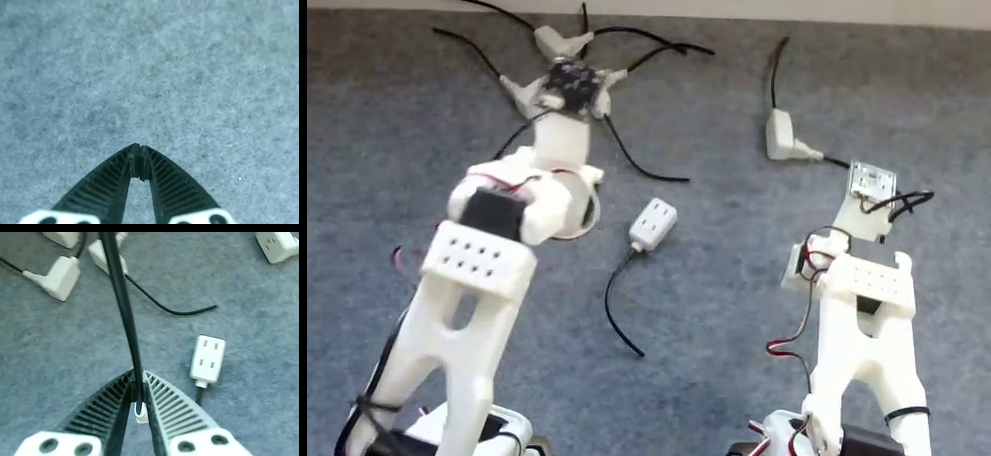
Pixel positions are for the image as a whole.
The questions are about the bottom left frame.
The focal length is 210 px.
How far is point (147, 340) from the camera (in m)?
0.260
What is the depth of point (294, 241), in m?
0.250
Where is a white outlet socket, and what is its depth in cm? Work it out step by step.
Location: (208, 359)
Edge pixels: (201, 387), (212, 337)
Span in pixels = sqrt((212 - 201)**2 + (387 - 337)**2) = 51 px
True span ~ 5.7 cm
Depth = focal length * true span / span in pixels = 210 * 5.7 / 51 = 23.5 cm
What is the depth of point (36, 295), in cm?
28.5
